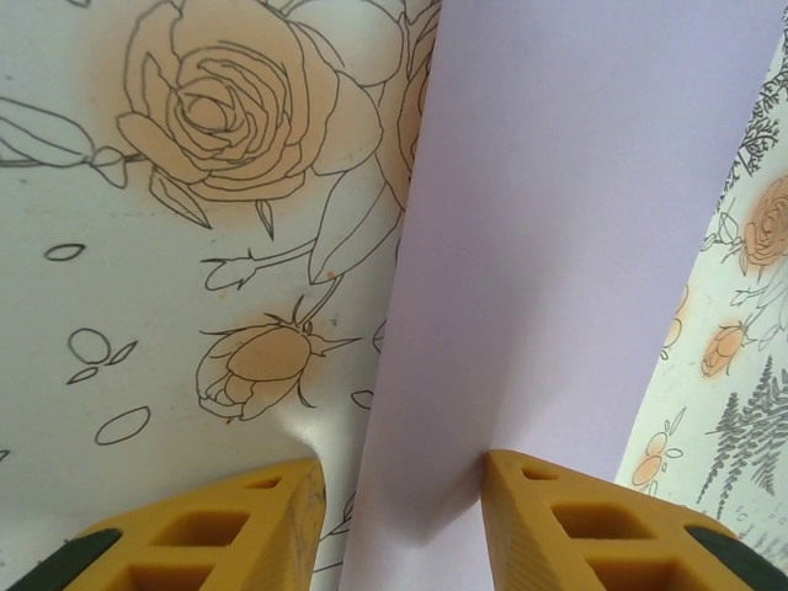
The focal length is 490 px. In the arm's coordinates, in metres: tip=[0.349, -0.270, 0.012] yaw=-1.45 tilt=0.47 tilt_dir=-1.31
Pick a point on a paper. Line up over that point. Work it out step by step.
Paper: at (581, 132)
Spot straight below the gripper: (392, 467)
Gap right in the image ≈ 0.039 m
Gap up in the image ≈ 0.062 m
Image right, in the arm's axes = (cos(yaw), sin(yaw)) = (cos(-1.45), sin(-1.45)) = (0.121, -0.993)
Image up, in the arm's axes = (-sin(yaw), cos(yaw)) = (0.993, 0.121)
Move = gap right × image right + gap up × image up = 0.039 × (0.121, -0.993) + 0.062 × (0.993, 0.121) = (0.066, -0.031) m
New position = tip + move = (0.349, -0.270) + (0.066, -0.031) = (0.415, -0.301) m
Length of the move = √(0.066² + (-0.031)²) = 0.073 m
Already lined up (within 0.02 m)? 0.073 ≥ 0.02, so no
